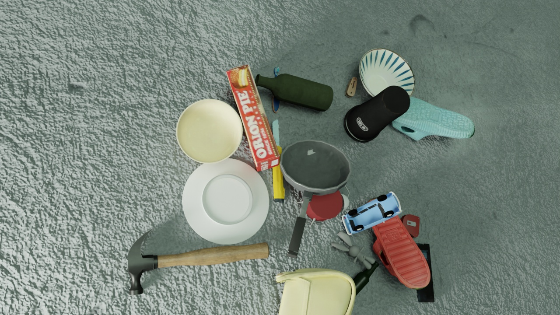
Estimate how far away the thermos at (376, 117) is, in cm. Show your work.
Edges: (346, 132), (409, 96)
Real size across the line of sight ~ 18.7 cm
Apparent size = sqrt((409 - 346)**2 + (132 - 96)**2) = 73 px
Focal length ~ 400 px
Distance from the camera = focal length * real size / apparent size = 400 * 18.7 / 73 = 102.5 cm
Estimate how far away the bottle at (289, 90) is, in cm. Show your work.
Edges: (255, 79), (332, 101)
Real size across the line of sight ~ 21.0 cm
Apparent size = sqrt((332 - 255)**2 + (101 - 79)**2) = 80 px
Distance from the camera = focal length * real size / apparent size = 400 * 21.0 / 80 = 105.0 cm
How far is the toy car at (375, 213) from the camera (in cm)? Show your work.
Edges: (344, 226), (399, 200)
Real size across the line of sight ~ 15.2 cm
Apparent size = sqrt((399 - 344)**2 + (226 - 200)**2) = 61 px
Distance from the camera = focal length * real size / apparent size = 400 * 15.2 / 61 = 99.7 cm
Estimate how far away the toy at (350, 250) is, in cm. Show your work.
Edges: (337, 235), (375, 261)
Real size across the line of sight ~ 11.4 cm
Apparent size = sqrt((375 - 337)**2 + (261 - 235)**2) = 46 px
Distance from the camera = focal length * real size / apparent size = 400 * 11.4 / 46 = 99.1 cm
